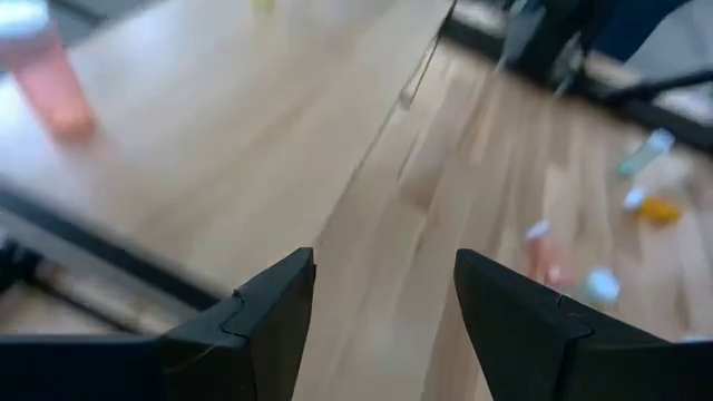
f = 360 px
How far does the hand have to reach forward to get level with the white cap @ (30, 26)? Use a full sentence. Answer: Along the tool axis, the white cap @ (30, 26) sits beyond the tool tip by 5.7 centimetres.
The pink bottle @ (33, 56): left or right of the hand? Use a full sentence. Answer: To line up with the pink bottle @ (33, 56), the gripper must shift left.
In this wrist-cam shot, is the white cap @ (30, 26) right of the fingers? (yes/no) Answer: No
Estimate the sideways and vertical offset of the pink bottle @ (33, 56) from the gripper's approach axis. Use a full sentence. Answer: The in-plane displacement from the gripper axis to the pink bottle @ (33, 56) amounts to 14.4 centimetres to the left and 6.2 centimetres up.
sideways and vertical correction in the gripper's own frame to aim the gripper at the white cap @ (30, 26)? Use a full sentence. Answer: To center the white cap @ (30, 26) on the tool axis, the gripper moves 13.7 centimetres to the left and 7.3 centimetres up.
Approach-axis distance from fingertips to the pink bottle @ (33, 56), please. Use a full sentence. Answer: The gripper's remaining advance to be level with the pink bottle @ (33, 56) is 6.2 centimetres.
